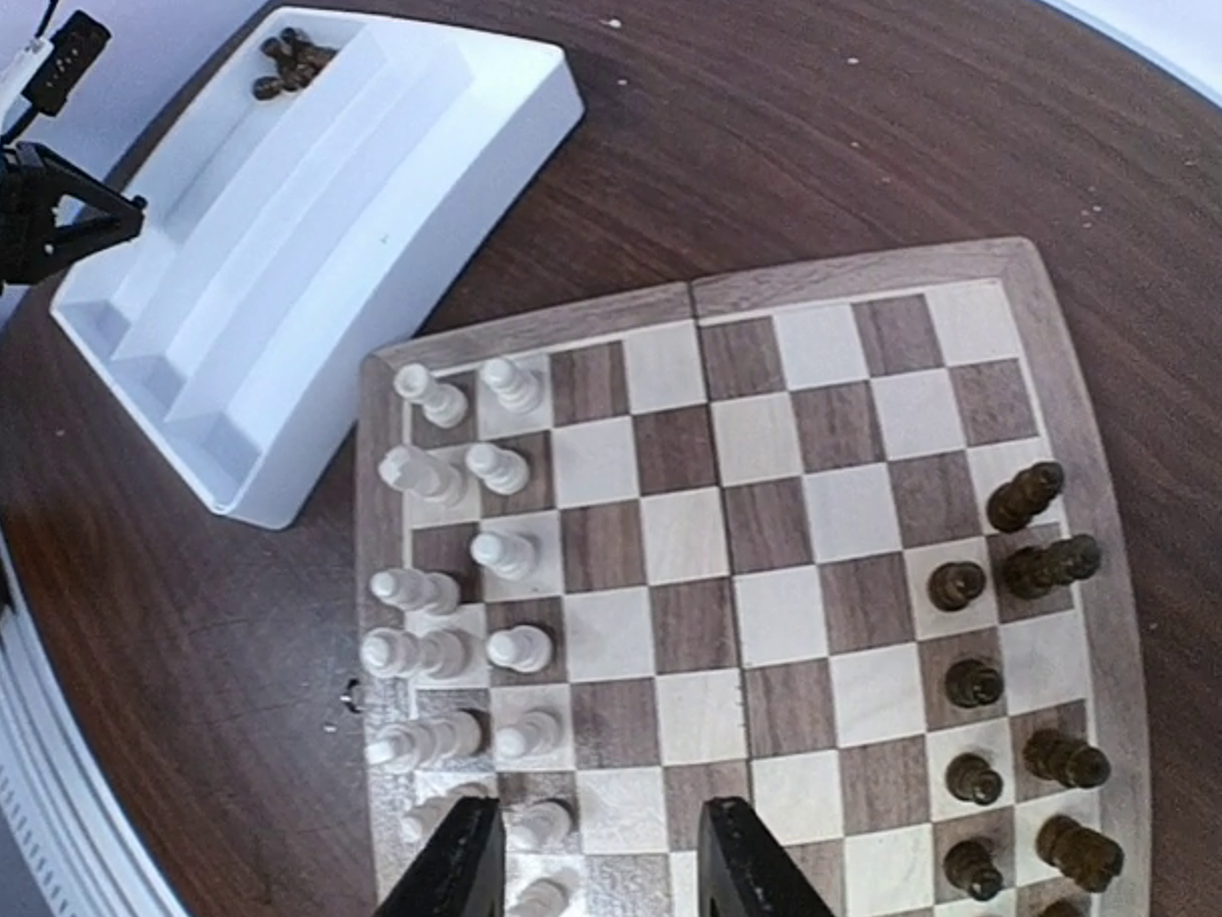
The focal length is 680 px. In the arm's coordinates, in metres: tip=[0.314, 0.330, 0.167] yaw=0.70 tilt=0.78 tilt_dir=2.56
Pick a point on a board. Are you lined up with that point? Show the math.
Board: at (764, 451)
Where the gripper would land if lowered straight down: (705, 752)
Error right in the image ~ 0.025 m
Error up in the image ~ 0.100 m
Image right, in the arm's axes = (cos(yaw), sin(yaw)) = (cos(0.70), sin(0.70)) = (0.765, 0.644)
Image up, in the arm's axes = (-sin(yaw), cos(yaw)) = (-0.644, 0.765)
Move = error right * image right + error up * image up = 0.025 * (0.765, 0.644) + 0.100 * (-0.644, 0.765) = (-0.045, 0.093) m
Goal = tip + move = (0.314, 0.330) + (-0.045, 0.093) = (0.269, 0.423) m
Distance to move = sqrt((-0.045)**2 + 0.093**2) = 0.103 m
Lined up (within 0.02 m)? 0.103 >= 0.02, so no
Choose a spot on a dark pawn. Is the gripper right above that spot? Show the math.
Dark pawn: at (1017, 501)
Where the gripper would land if lowered straight down: (705, 752)
Error right in the image ~ 0.105 m
Error up in the image ~ 0.069 m
Image right, in the arm's axes = (cos(yaw), sin(yaw)) = (cos(0.70), sin(0.70)) = (0.765, 0.644)
Image up, in the arm's axes = (-sin(yaw), cos(yaw)) = (-0.644, 0.765)
Move = error right * image right + error up * image up = 0.105 * (0.765, 0.644) + 0.069 * (-0.644, 0.765) = (0.036, 0.120) m
Goal = tip + move = (0.314, 0.330) + (0.036, 0.120) = (0.350, 0.450) m
Distance to move = sqrt(0.036**2 + 0.120**2) = 0.125 m
Lined up (within 0.02 m)? 0.125 >= 0.02, so no
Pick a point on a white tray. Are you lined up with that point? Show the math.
White tray: at (312, 216)
Where the gripper would land if lowered straight down: (705, 752)
Error right in the image ~ -0.177 m
Error up in the image ~ 0.246 m
Image right, in the arm's axes = (cos(yaw), sin(yaw)) = (cos(0.70), sin(0.70)) = (0.765, 0.644)
Image up, in the arm's axes = (-sin(yaw), cos(yaw)) = (-0.644, 0.765)
Move = error right * image right + error up * image up = -0.177 * (0.765, 0.644) + 0.246 * (-0.644, 0.765) = (-0.294, 0.074) m
Goal = tip + move = (0.314, 0.330) + (-0.294, 0.074) = (0.020, 0.404) m
Distance to move = sqrt((-0.294)**2 + 0.074**2) = 0.303 m
Lined up (within 0.02 m)? 0.303 >= 0.02, so no
